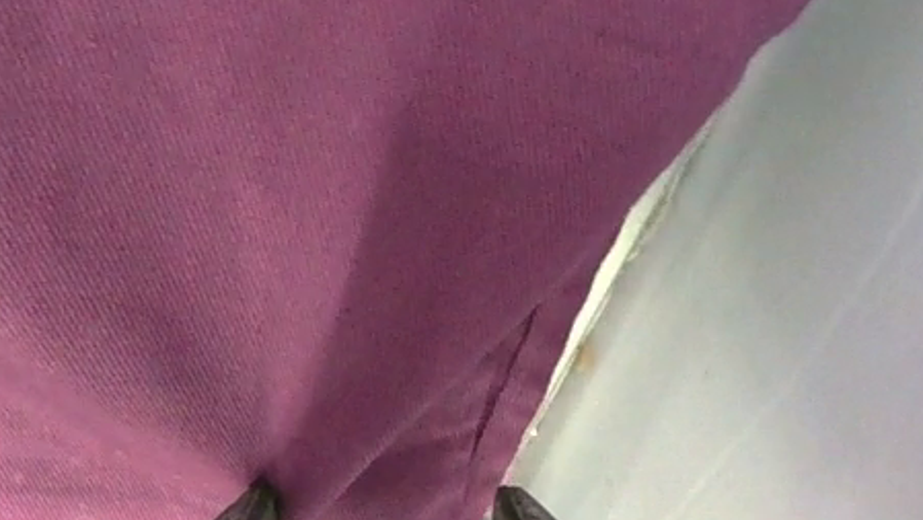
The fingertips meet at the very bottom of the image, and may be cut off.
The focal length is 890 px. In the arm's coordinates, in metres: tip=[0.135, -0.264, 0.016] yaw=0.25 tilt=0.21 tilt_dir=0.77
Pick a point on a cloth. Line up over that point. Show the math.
Cloth: pixel (85, 194)
Where the gripper would land: (369, 468)
Error right in the image: about -0.038 m
Error up in the image: about 0.051 m
Image right, in the arm's axes = (cos(yaw), sin(yaw)) = (cos(0.25), sin(0.25)) = (0.969, 0.247)
Image up, in the arm's axes = (-sin(yaw), cos(yaw)) = (-0.247, 0.969)
Move = error right * image right + error up * image up = -0.038 * (0.969, 0.247) + 0.051 * (-0.247, 0.969) = (-0.049, 0.040) m
Goal = tip + move = (0.135, -0.264) + (-0.049, 0.040) = (0.086, -0.224) m
Distance to move = sqrt((-0.049)^2 + 0.040^2) = 0.063 m
Already lined up (within 0.02 m)? 0.063 >= 0.02, so no
